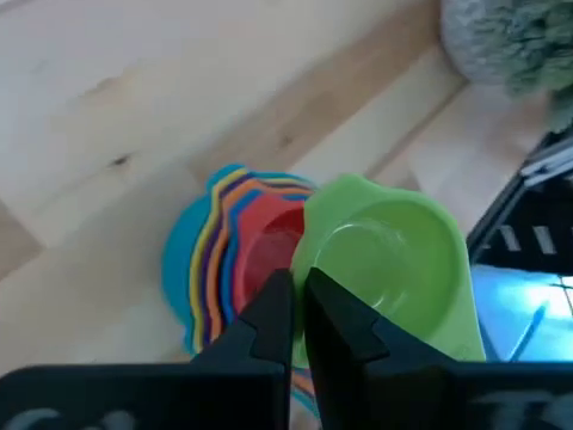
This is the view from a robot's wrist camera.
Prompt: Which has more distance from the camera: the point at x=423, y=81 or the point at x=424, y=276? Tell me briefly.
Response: The point at x=423, y=81 lies farther out.

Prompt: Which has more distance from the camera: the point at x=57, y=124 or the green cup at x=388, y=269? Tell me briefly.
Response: The point at x=57, y=124 lies farther out.

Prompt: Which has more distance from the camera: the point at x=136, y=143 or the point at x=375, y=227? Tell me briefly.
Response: The point at x=136, y=143 lies farther out.

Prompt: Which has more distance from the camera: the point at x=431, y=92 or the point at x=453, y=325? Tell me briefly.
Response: The point at x=431, y=92 lies farther out.

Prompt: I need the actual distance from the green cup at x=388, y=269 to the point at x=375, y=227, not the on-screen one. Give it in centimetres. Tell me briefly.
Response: Close to 1.5 cm.

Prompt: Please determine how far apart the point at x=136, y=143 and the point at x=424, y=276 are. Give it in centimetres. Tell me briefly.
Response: The distance is about 13.9 cm.

